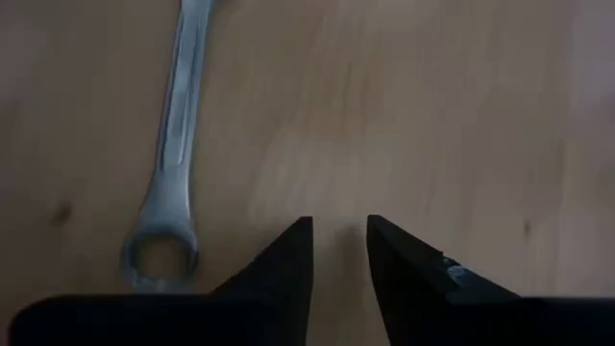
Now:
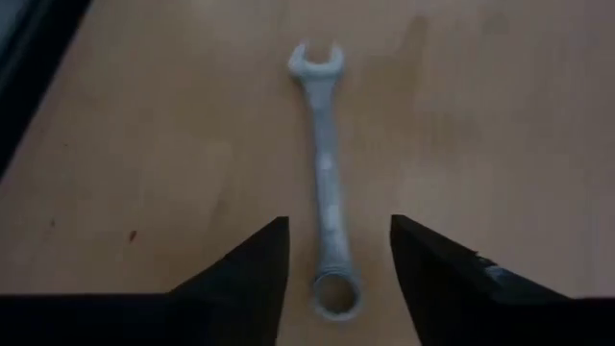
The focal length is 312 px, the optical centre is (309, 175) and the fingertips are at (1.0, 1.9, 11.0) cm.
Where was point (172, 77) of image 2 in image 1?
out of view
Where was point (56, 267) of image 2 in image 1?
out of view
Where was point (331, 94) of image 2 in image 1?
[211, 6]
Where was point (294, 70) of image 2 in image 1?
out of view
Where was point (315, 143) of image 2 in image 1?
[176, 54]
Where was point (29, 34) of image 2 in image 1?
out of view
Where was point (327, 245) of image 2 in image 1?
[163, 190]
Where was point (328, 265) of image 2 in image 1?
[158, 219]
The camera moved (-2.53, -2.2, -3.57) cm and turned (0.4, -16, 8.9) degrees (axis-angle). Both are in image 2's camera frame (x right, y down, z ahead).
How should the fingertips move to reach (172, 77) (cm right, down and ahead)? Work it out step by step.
Match in image 1: out of view, so can't triangulate
Estimated depth ≈ 18.0 cm
Right of the camera = (x - centre x) × depth / focal length = (172 - 309) × 18.0 / 312 = -7.9 cm
Down from the camera = (y - centre y) × depth / focal length = (77 - 175) × 18.0 / 312 = -5.7 cm
From the fingertips = (right, down, depth) - fingertips = (-7.9, -5.7, 18.0) - (1.0, 1.9, 11.0) = (-8.9, -7.6, 7.0) cm
If I closed now, would that point be between the fingertips? no
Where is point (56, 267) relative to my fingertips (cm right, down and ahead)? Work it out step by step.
Match in image 1: out of view, so can't triangulate
Estimated depth ≈ 15.7 cm
Right of the camera ≈ -12.9 cm
Down from the camera ≈ 4.7 cm
From the fingertips = (right, down, depth) - fingertips = (-12.9, 4.7, 15.7) - (1.0, 1.9, 11.0) = (-13.9, 2.8, 4.7) cm
If I closed now, would that point be between the fingertips? no
